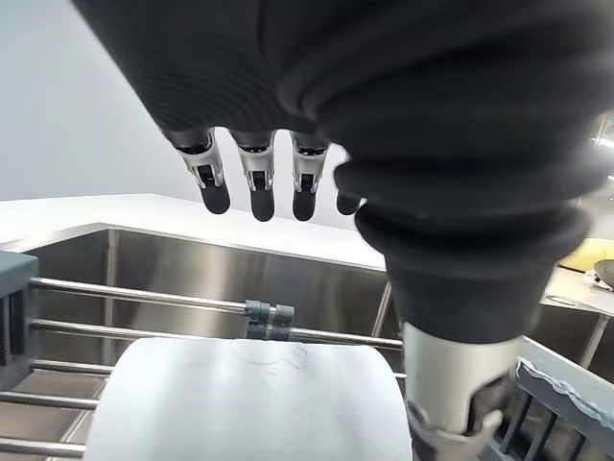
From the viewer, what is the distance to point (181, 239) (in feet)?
1.184

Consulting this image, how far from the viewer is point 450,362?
0.231 ft

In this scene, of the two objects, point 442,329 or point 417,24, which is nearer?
point 417,24

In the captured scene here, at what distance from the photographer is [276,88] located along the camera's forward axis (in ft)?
0.226

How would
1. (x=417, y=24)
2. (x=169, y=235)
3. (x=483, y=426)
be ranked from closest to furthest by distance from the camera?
(x=417, y=24) < (x=483, y=426) < (x=169, y=235)

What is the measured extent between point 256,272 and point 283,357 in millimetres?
297

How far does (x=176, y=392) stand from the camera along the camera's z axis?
0.074 metres

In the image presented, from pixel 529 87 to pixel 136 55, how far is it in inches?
3.11

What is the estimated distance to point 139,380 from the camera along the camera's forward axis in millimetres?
75

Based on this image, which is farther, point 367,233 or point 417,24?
point 367,233

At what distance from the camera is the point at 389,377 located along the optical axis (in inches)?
3.41

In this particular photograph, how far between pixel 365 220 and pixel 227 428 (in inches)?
2.40

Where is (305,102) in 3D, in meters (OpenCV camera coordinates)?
(-0.002, -0.028, 0.062)

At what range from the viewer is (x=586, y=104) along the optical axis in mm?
48

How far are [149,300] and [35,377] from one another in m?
0.043

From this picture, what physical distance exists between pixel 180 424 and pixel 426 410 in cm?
6.8

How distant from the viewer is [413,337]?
78 mm

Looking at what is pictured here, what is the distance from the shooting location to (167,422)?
6.8cm

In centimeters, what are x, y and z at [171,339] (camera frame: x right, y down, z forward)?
(-4.4, 3.2, 8.8)

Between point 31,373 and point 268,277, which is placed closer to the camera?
point 31,373

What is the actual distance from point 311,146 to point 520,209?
4.25 inches

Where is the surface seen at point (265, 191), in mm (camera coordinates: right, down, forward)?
(-34, -29, 196)

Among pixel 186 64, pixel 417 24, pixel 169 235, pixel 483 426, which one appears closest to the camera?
pixel 417 24
